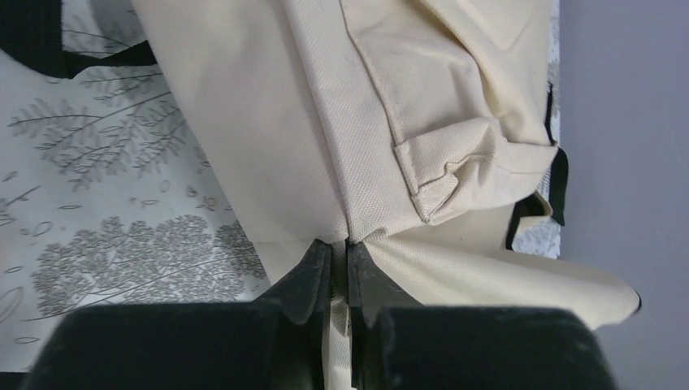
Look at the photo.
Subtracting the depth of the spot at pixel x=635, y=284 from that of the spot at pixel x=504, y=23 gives -381 millimetres.
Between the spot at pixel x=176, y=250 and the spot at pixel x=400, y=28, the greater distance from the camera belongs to the spot at pixel x=176, y=250.
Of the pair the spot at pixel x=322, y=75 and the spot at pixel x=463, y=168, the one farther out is the spot at pixel x=463, y=168.
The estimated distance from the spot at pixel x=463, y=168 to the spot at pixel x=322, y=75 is 81 millimetres.
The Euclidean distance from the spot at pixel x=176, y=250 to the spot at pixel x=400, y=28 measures 180 millimetres.
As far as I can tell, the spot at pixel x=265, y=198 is 147 millimetres from the camera.
